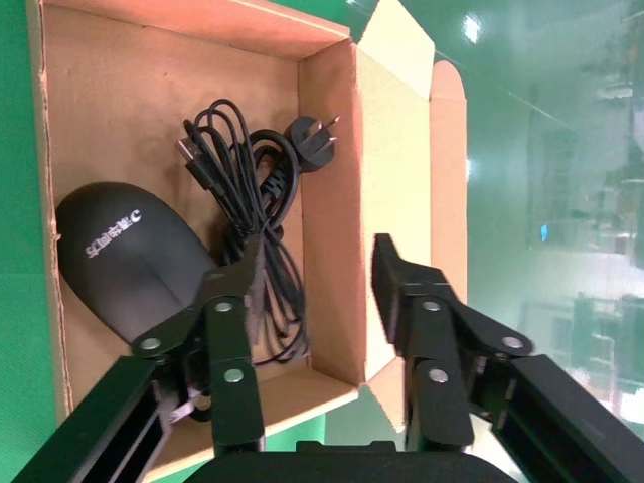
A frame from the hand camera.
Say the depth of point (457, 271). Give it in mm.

approximately 428 mm

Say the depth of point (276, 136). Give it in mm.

approximately 256 mm

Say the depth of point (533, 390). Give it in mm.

approximately 94 mm

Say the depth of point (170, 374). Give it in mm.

approximately 102 mm

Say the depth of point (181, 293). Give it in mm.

approximately 218 mm

